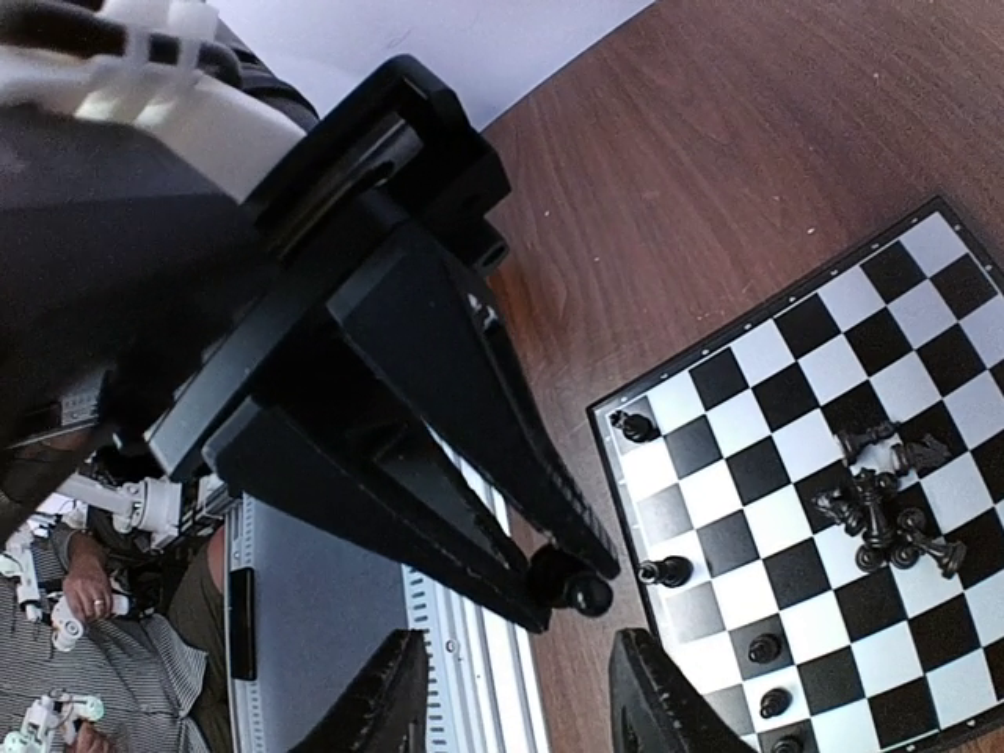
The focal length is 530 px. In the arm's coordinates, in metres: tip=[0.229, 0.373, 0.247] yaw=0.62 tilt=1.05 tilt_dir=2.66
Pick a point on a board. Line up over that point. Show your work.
Board: at (890, 662)
Going straight down, the gripper lands at: (768, 613)
Error right in the picture ~ 0.064 m
Error up in the picture ~ -0.038 m
Picture right, in the arm's axes = (cos(yaw), sin(yaw)) = (cos(0.62), sin(0.62)) = (0.814, 0.581)
Picture up, in the arm's axes = (-sin(yaw), cos(yaw)) = (-0.581, 0.814)
Move = error right * picture right + error up * picture up = 0.064 * (0.814, 0.581) + (-0.038) * (-0.581, 0.814) = (0.074, 0.006) m
Goal = tip + move = (0.229, 0.373) + (0.074, 0.006) = (0.303, 0.379) m
Length of the move = sqrt(0.074**2 + 0.006**2) = 0.074 m
Already lined up (within 0.02 m)? 0.074 >= 0.02, so no
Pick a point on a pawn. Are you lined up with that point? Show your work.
Pawn: at (636, 427)
Going straight down, the gripper lands at: (768, 613)
Error right in the picture ~ -0.065 m
Error up in the picture ~ 0.124 m
Picture right, in the arm's axes = (cos(yaw), sin(yaw)) = (cos(0.62), sin(0.62)) = (0.814, 0.581)
Picture up, in the arm's axes = (-sin(yaw), cos(yaw)) = (-0.581, 0.814)
Move = error right * picture right + error up * picture up = -0.065 * (0.814, 0.581) + 0.124 * (-0.581, 0.814) = (-0.125, 0.063) m
Goal = tip + move = (0.229, 0.373) + (-0.125, 0.063) = (0.104, 0.436) m
Length of the move = sqrt((-0.125)**2 + 0.063**2) = 0.140 m
Lined up (within 0.02 m)? 0.140 >= 0.02, so no
